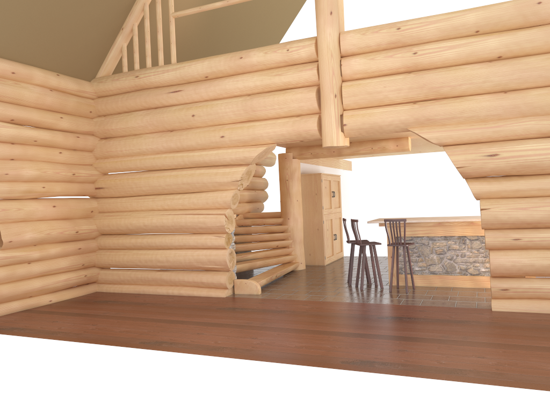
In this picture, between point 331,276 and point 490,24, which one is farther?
point 331,276

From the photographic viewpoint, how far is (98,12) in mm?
9077

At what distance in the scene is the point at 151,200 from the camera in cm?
956

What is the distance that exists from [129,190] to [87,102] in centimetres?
201

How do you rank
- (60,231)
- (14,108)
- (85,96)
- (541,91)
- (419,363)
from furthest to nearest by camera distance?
(85,96), (60,231), (14,108), (541,91), (419,363)

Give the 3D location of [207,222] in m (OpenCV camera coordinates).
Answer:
(-1.25, 0.30, 8.86)

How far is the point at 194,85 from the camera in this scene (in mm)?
9050

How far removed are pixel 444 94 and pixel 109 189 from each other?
6743 mm

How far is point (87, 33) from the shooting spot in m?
9.19

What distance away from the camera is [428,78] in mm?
7287

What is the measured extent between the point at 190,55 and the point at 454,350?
950 centimetres

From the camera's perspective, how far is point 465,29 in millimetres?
7148

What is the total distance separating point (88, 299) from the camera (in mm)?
9124

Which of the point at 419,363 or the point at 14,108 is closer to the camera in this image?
the point at 419,363

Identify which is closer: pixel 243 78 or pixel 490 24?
pixel 490 24

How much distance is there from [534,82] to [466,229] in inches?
115

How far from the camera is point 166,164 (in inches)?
367

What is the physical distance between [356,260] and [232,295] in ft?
16.9

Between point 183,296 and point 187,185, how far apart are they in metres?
2.11

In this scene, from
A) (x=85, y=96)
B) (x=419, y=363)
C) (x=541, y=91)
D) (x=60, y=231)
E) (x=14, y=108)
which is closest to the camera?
(x=419, y=363)

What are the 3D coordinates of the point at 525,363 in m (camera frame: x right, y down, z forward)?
(2.51, 1.57, 4.77)

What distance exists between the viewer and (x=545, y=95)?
6677 millimetres

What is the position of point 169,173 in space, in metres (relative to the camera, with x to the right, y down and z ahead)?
(-2.07, -0.64, 9.33)
